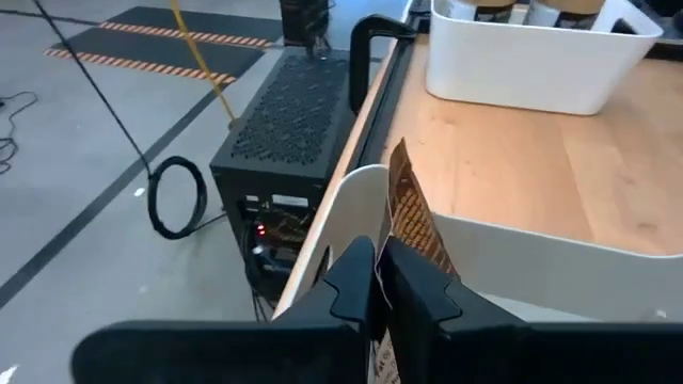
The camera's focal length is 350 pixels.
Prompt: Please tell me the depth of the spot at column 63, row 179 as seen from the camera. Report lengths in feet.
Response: 4.7

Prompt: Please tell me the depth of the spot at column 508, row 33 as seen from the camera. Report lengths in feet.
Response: 1.0

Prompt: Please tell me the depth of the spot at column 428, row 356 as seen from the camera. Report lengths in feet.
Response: 0.2

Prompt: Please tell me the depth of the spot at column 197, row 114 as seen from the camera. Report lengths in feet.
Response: 5.8

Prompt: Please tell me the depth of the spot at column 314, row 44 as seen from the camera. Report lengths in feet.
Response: 7.6

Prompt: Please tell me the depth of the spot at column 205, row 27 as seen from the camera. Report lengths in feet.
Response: 8.4

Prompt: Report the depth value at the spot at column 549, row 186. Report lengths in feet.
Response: 0.9

